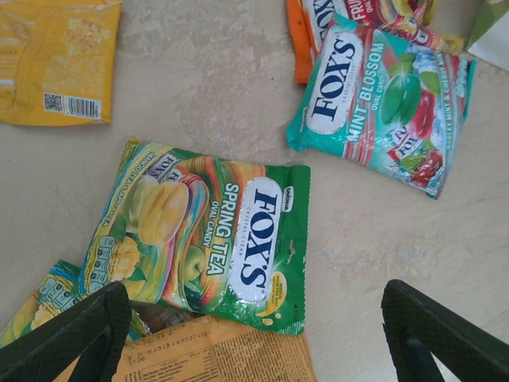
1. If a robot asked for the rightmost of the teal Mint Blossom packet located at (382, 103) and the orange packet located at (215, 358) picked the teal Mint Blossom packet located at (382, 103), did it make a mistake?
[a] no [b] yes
[a]
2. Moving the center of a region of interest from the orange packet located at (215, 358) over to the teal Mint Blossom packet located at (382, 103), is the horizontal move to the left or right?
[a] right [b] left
[a]
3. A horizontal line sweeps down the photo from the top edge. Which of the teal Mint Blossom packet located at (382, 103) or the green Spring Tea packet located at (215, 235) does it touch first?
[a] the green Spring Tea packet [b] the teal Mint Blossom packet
[b]
